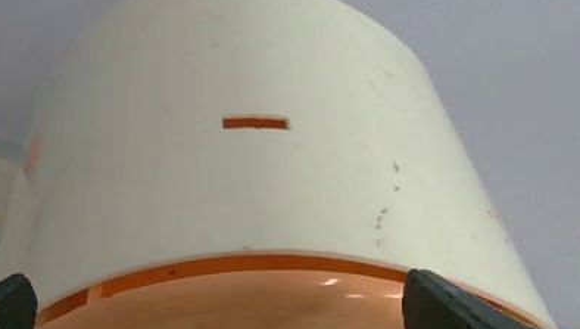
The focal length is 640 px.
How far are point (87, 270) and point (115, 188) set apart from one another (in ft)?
0.102

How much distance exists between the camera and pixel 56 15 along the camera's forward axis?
419 millimetres

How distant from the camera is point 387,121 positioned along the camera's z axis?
0.240 meters

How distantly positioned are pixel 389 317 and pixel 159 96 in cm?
11.0

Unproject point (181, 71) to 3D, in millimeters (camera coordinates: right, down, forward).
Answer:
(-40, -34, 232)

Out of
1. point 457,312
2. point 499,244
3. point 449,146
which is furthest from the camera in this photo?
point 449,146

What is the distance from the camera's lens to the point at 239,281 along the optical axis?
16.4 cm

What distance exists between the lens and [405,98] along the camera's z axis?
26.7cm

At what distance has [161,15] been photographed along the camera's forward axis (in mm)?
266

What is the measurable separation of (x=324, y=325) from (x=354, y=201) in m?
0.039

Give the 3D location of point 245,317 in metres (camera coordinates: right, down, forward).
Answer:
(-0.012, 0.041, 0.169)

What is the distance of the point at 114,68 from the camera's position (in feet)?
0.813

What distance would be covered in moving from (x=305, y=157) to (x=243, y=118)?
2.5cm

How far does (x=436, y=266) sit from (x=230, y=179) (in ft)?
0.213

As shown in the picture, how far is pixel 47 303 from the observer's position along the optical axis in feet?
0.574

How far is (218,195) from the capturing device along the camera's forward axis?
0.605 ft

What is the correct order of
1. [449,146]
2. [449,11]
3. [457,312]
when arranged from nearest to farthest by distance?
1. [457,312]
2. [449,146]
3. [449,11]

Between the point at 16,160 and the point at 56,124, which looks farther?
the point at 16,160

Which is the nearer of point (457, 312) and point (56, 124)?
point (457, 312)

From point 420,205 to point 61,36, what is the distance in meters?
0.315

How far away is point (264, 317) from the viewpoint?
0.556ft

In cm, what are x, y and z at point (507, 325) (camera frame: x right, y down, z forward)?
(3.6, 2.7, 11.0)
